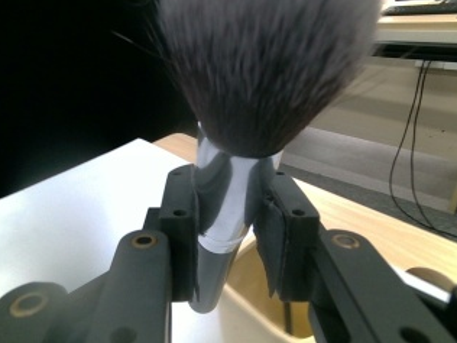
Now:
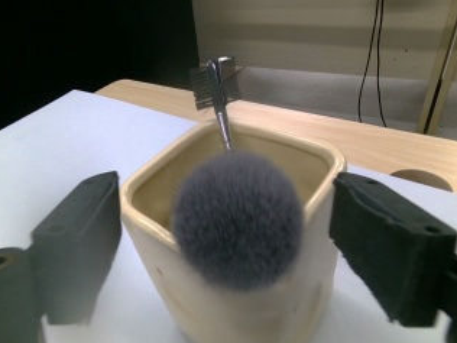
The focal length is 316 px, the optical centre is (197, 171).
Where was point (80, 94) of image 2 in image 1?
[141, 143]
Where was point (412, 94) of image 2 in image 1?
[447, 171]
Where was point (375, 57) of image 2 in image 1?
[411, 131]
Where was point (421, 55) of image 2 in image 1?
out of view
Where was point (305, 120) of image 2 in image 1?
[340, 204]
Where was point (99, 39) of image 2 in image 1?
[158, 85]
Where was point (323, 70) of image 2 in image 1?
[359, 135]
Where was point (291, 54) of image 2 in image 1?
[330, 116]
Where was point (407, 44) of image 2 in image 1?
[444, 125]
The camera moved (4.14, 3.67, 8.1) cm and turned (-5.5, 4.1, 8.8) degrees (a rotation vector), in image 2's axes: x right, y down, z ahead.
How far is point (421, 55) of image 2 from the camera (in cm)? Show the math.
Match in image 1: out of view, so can't triangulate
Depth ≈ 112.1 cm
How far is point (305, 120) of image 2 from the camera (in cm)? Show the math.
Match in image 1: (340, 204)
Lens distortion: small
Corrected for the turn = (340, 204) rotated by (5.5, -4.1, -8.8) degrees = (314, 153)
Shift in y = 153 − 120 = 33 px
Pixels from centre = 153 − 171 = -18 px
Depth = (focal length × move down − pixels from centre × move ahead) ÷ shift = (316 × 3.67 − (-18) × 8.1) ÷ 33 = (1159.72 − (-145.8)) ÷ 33 = 1305.52 ÷ 33 = 39.6 cm
